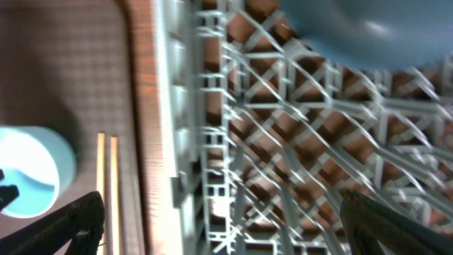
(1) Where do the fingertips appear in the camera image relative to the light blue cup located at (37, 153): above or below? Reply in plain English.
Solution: The fingertips appear below the light blue cup located at (37, 153) in the camera image.
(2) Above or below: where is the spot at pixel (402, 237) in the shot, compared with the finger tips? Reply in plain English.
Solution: The spot at pixel (402, 237) appears below the finger tips in the shot.
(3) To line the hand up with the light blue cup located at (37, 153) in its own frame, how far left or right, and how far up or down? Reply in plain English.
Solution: To center the light blue cup located at (37, 153) on the tool axis, the gripper moves 0.266 meters left and 0.097 meters down.
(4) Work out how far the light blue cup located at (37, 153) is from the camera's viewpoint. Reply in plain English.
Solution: In camera coordinates, the light blue cup located at (37, 153) has a depth of 0.322 meters.
